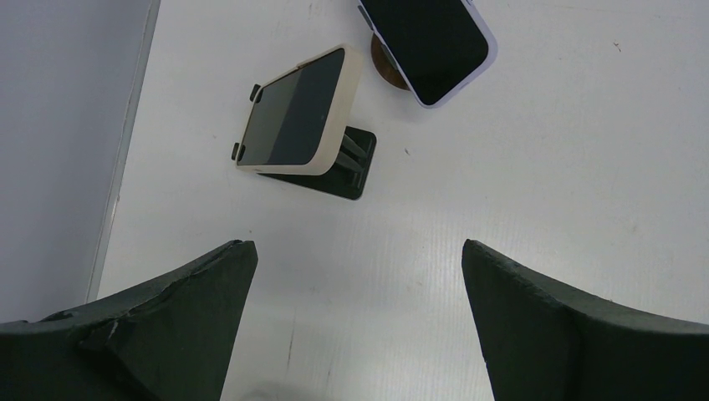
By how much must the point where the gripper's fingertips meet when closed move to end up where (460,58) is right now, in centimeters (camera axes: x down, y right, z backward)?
(-12.8, 7.7, -12.3)

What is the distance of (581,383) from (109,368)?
8.9 cm

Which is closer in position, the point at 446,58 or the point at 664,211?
the point at 446,58

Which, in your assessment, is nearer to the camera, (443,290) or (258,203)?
(443,290)

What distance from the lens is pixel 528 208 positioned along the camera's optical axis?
1.150 ft

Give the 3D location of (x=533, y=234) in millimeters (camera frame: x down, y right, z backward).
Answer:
(29, 167, -347)

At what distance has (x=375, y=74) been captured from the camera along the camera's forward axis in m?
0.38

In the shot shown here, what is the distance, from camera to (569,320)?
0.07 meters

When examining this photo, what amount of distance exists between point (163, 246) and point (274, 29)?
26.1 cm

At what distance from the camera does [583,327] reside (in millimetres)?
69

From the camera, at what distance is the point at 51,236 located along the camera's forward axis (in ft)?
1.18

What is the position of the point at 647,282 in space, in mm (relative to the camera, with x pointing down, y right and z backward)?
(73, 269, -334)

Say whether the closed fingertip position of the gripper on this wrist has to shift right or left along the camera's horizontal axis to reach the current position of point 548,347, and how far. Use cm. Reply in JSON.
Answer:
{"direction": "right", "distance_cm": 4.4}

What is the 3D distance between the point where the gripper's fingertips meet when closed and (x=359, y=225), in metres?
0.21

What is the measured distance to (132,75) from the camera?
40.6 centimetres

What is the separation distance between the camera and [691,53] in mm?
355

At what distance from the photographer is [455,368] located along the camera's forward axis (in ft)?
1.11

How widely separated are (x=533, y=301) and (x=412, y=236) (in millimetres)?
269

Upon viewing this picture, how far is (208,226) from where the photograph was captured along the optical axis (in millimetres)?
375

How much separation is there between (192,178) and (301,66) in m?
0.20

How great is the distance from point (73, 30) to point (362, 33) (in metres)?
0.28

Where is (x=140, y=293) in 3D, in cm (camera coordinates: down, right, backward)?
(2.2, -5.4, -8.9)

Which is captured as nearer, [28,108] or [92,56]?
[28,108]

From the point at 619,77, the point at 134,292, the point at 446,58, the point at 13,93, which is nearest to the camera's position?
the point at 134,292

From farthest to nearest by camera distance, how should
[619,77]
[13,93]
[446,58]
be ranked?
1. [619,77]
2. [13,93]
3. [446,58]

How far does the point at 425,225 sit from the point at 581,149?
0.17 metres

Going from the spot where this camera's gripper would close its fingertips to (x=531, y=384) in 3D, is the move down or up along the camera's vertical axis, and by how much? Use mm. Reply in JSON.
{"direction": "down", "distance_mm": 26}
